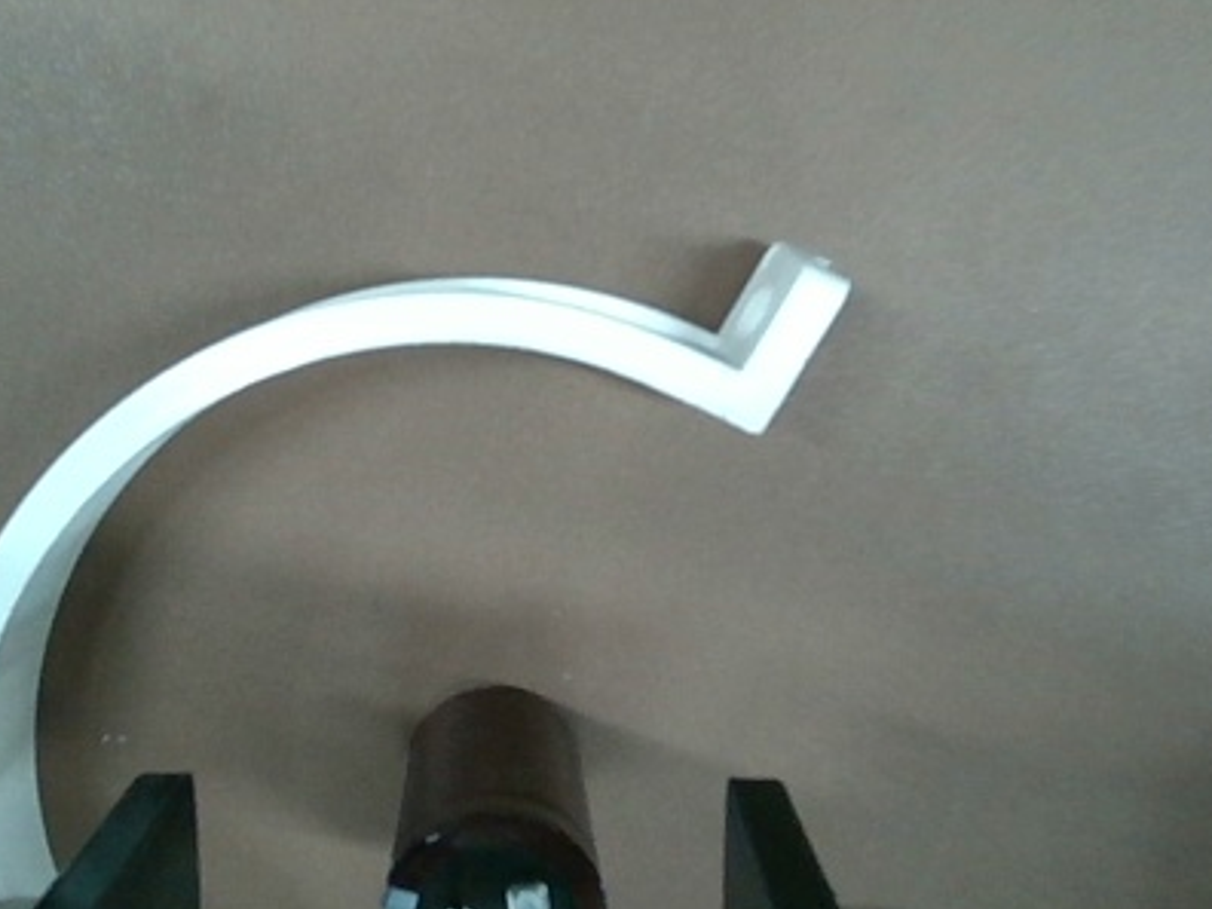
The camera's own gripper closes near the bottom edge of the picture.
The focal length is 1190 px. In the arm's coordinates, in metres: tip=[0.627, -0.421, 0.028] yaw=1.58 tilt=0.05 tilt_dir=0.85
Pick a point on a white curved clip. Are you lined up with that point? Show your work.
White curved clip: at (90, 475)
Going straight down, the gripper lands at: (458, 868)
Gap right in the image ≈ -0.048 m
Gap up in the image ≈ 0.056 m
Image right, in the arm's axes = (cos(yaw), sin(yaw)) = (cos(1.58), sin(1.58)) = (-0.009, 1.000)
Image up, in the arm's axes = (-sin(yaw), cos(yaw)) = (-1.000, -0.009)
Move = gap right * image right + gap up * image up = -0.048 * (-0.009, 1.000) + 0.056 * (-1.000, -0.009) = (-0.056, -0.049) m
New position = tip + move = (0.627, -0.421) + (-0.056, -0.049) = (0.571, -0.470) m
Distance to move = sqrt((-0.056)^2 + (-0.049)^2) = 0.074 m
Lined up (within 0.02 m)? 0.074 >= 0.02, so no
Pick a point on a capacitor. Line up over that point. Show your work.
Capacitor: at (497, 870)
Going straight down, the gripper lands at: (458, 868)
Gap right in the image ≈ 0.005 m
Gap up in the image ≈ 0.006 m
Image right, in the arm's axes = (cos(yaw), sin(yaw)) = (cos(1.58), sin(1.58)) = (-0.009, 1.000)
Image up, in the arm's axes = (-sin(yaw), cos(yaw)) = (-1.000, -0.009)
Move = gap right * image right + gap up * image up = 0.005 * (-0.009, 1.000) + 0.006 * (-1.000, -0.009) = (-0.006, 0.005) m
New position = tip + move = (0.627, -0.421) + (-0.006, 0.005) = (0.621, -0.416) m
Distance to move = sqrt((-0.006)^2 + 0.005^2) = 0.008 m
Lined up already (within 0.02 m)? 0.008 < 0.02, so yes
